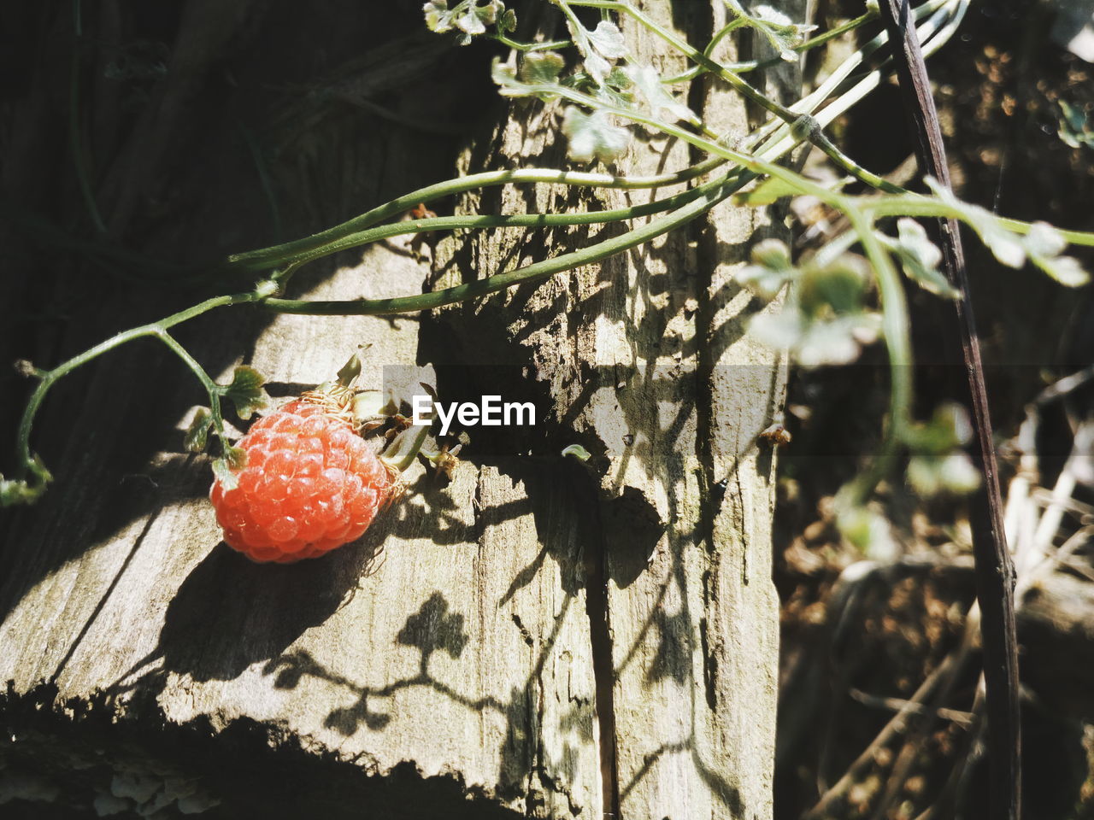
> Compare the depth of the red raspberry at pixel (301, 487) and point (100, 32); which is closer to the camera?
the red raspberry at pixel (301, 487)
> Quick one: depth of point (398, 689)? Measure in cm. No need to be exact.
about 11 cm
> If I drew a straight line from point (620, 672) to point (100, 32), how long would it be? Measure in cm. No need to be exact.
about 10 cm
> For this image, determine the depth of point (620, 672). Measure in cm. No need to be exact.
about 11 cm
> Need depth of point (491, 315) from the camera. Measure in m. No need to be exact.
about 0.13 m
